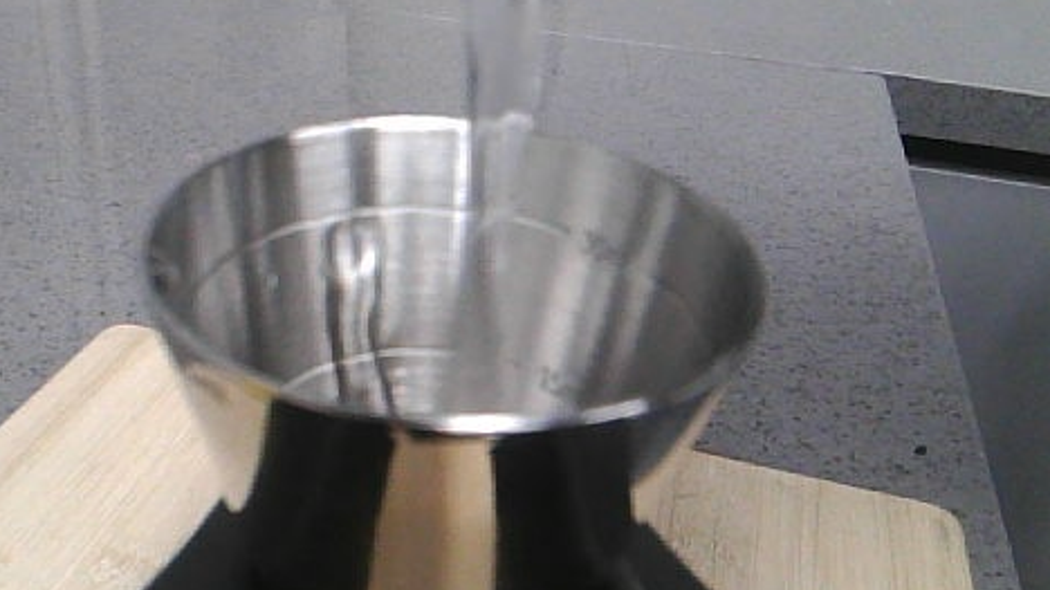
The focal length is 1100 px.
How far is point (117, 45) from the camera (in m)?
0.695
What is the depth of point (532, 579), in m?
0.077
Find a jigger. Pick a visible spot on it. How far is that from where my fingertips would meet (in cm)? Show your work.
Where the fingertips would meet: at (421, 545), depth ≈ 11.6 cm
Jigger: at (440, 386), depth ≈ 10.9 cm
Ahead = object depth - fingertip depth = 10.9 - 11.6 = -0.7 cm
Right of the fingertips ≈ 0.2 cm
Down from the fingertips ≈ -1.8 cm
Distance = √(ahead² + right² + down²) = √((-0.7)² + 0.2² + (-1.8)²) = 1.9 cm
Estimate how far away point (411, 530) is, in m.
0.069
